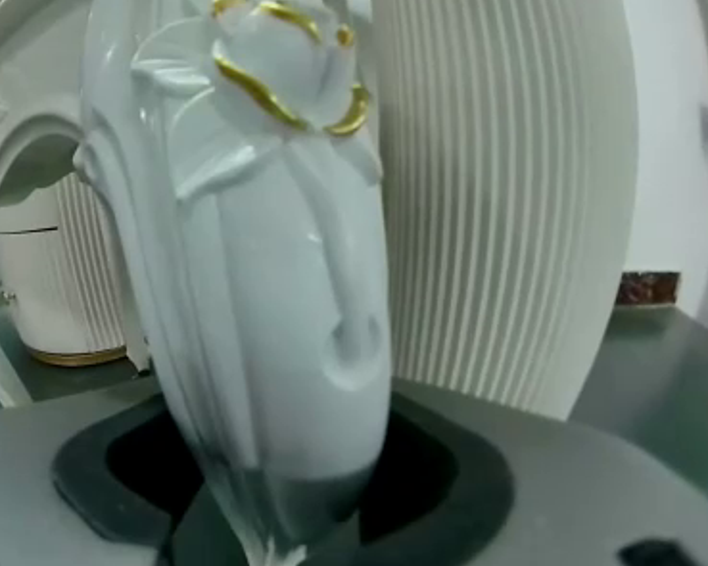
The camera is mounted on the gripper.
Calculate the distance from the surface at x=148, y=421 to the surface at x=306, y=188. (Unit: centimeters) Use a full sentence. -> The 3D distance between the surface at x=148, y=421 and the surface at x=306, y=188 comes to 7.0 cm.
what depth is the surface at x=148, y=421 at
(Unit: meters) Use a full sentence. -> The surface at x=148, y=421 appears at a camera distance of 0.061 m.
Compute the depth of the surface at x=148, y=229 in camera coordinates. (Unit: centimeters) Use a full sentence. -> The surface at x=148, y=229 has a depth from the camera of 5.1 cm.
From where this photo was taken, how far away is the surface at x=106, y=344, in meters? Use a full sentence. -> In camera coordinates, the surface at x=106, y=344 has a depth of 0.345 m.
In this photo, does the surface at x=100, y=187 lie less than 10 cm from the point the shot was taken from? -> Yes.
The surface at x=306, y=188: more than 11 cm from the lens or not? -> No.
